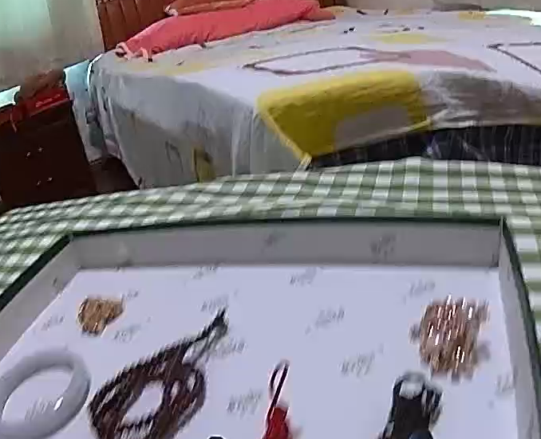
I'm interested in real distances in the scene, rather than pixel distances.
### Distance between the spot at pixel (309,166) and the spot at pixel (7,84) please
approx 216.5 cm

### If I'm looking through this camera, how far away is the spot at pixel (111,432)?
It's 21.4 cm away.

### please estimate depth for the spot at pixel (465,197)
The depth is 43.2 cm.

